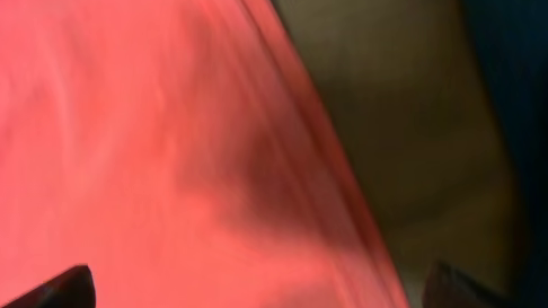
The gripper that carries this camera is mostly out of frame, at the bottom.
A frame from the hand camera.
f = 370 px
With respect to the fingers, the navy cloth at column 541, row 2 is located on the right.
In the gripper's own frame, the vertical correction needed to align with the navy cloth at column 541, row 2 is 6.8 centimeters up.
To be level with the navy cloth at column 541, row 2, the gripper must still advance 9.2 centimeters.
